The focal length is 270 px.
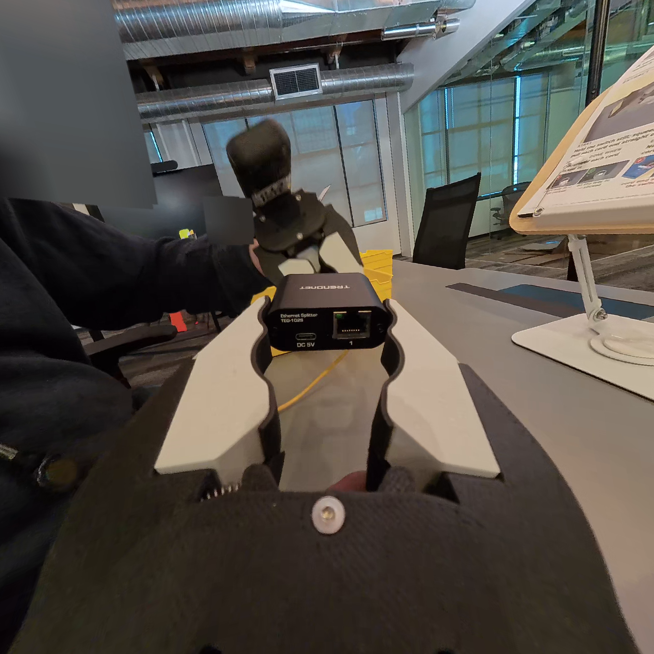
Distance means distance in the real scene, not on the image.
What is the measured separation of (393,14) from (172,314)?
414.2 centimetres

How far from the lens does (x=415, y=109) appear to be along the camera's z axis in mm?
4719

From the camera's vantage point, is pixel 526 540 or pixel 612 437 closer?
pixel 526 540

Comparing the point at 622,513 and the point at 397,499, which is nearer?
the point at 397,499

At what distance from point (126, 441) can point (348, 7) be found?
13.297ft

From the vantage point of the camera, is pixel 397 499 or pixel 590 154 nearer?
pixel 397 499

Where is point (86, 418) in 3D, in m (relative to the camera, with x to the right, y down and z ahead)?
(-0.253, 0.096, 0.289)

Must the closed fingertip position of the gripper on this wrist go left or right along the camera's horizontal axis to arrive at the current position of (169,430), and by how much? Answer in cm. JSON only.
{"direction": "left", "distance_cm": 4.0}

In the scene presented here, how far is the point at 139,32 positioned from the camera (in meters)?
2.400

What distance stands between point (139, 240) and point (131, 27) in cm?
337.9

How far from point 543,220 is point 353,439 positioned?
0.358 metres

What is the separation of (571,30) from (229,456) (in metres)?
6.641

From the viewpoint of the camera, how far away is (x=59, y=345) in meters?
0.330

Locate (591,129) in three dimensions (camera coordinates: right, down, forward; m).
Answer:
(0.351, -0.262, 0.365)

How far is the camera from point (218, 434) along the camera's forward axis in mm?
67

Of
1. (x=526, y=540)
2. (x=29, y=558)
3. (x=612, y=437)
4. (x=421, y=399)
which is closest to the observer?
(x=526, y=540)

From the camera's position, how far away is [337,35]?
343.4 centimetres

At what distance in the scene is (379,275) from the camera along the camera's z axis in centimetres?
56.9

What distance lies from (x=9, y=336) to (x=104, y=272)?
0.163 metres

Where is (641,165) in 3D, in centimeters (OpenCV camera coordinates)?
(32.9, -16.9, 28.7)

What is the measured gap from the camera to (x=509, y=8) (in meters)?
2.681

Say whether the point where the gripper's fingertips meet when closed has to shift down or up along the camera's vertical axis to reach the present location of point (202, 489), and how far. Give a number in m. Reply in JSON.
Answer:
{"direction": "down", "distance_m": 0.049}

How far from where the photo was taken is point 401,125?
4596 millimetres

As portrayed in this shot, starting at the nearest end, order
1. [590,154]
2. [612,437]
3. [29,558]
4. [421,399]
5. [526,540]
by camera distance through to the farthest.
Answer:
1. [526,540]
2. [421,399]
3. [29,558]
4. [612,437]
5. [590,154]

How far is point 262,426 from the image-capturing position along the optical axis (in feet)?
0.229

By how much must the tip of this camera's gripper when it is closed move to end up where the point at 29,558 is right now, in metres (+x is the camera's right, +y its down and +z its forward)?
(-0.223, 0.187, 0.052)

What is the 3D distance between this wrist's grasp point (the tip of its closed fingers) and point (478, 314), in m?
0.479
